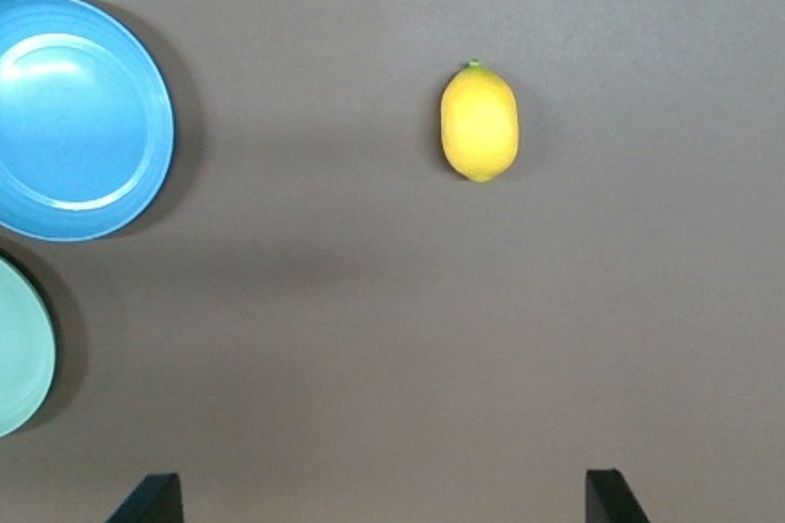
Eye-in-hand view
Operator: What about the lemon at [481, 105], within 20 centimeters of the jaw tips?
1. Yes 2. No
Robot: 2
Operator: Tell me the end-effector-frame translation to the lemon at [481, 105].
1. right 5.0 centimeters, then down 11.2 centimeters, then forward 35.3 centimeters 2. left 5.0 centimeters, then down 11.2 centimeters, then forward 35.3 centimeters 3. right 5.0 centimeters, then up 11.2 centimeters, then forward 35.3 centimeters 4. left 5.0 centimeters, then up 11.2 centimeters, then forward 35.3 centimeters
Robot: 3
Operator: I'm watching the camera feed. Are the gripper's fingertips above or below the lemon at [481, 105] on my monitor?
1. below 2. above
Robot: 1
